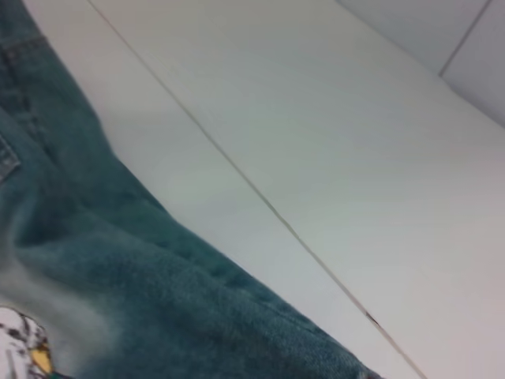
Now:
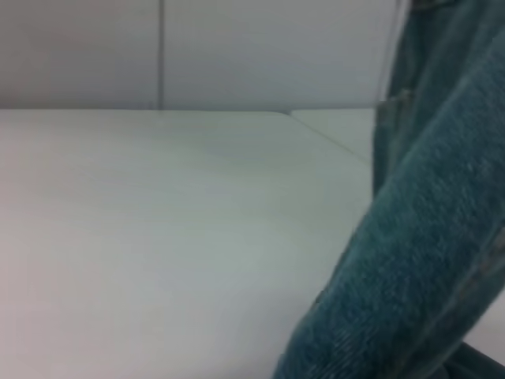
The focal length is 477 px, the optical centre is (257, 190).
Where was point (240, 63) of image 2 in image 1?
out of view
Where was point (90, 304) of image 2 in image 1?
out of view
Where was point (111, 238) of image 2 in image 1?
out of view
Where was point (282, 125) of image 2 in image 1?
out of view
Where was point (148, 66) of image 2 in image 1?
out of view
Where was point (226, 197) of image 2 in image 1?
out of view
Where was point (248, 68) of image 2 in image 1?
out of view
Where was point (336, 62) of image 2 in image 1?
out of view
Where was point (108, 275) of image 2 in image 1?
out of view
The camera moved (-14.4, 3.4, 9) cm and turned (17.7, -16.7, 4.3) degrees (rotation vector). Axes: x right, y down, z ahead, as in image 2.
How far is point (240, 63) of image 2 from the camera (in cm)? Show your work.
Match in image 1: out of view, so can't triangulate
Depth ≈ 69.9 cm
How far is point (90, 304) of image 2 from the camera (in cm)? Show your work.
Match in image 1: out of view, so can't triangulate
Depth ≈ 28.8 cm
